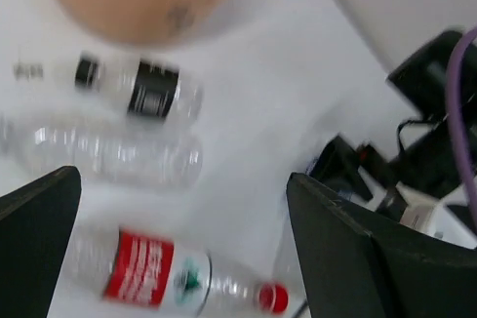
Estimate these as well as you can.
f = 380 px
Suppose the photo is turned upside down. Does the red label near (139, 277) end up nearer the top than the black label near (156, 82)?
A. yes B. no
A.
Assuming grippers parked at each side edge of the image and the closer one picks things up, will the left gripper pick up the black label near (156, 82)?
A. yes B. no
A.
